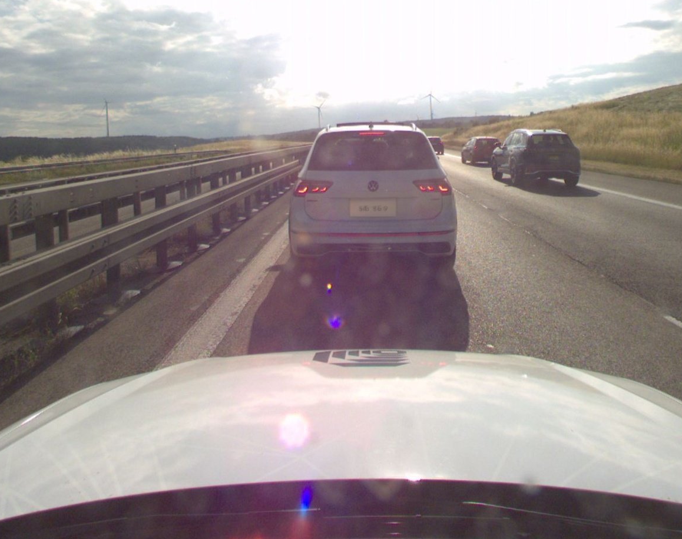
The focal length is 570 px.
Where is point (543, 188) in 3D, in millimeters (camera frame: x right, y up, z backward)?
(5537, 2156, -15457)

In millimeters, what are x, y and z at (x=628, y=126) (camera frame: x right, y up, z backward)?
(23179, 11168, -44287)

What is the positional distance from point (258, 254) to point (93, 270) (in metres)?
3.06

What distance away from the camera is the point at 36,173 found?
2797 centimetres

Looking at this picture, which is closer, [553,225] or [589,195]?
[553,225]

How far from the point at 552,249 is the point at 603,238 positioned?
1.15m

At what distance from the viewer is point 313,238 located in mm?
5763

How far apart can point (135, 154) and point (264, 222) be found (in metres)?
34.2

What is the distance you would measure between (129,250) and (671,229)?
25.5 ft

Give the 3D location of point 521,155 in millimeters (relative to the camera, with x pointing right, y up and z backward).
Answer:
(5079, 3120, -15674)

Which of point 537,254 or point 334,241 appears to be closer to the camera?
point 334,241

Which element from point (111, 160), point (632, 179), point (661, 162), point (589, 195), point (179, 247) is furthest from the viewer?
point (111, 160)

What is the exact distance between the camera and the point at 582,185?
54.2 ft

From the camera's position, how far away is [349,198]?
5767 mm

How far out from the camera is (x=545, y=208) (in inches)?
447

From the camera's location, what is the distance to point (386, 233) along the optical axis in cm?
566

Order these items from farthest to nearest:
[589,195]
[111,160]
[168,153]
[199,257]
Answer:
[168,153] > [111,160] > [589,195] > [199,257]

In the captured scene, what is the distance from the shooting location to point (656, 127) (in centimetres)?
3964

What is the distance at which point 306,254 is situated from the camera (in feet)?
18.3

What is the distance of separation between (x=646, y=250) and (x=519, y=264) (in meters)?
1.85

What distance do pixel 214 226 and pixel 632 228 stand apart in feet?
23.6

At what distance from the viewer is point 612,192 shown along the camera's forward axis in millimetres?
14222

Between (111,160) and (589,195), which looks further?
(111,160)
